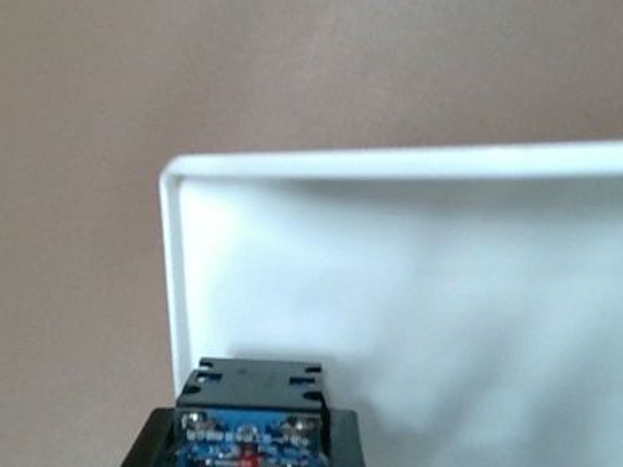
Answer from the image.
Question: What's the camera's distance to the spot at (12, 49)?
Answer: 0.327 metres

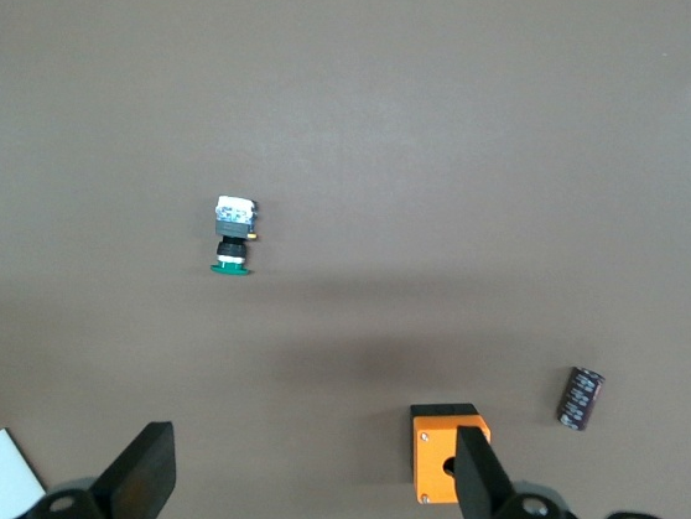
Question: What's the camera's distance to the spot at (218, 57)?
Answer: 0.488 metres

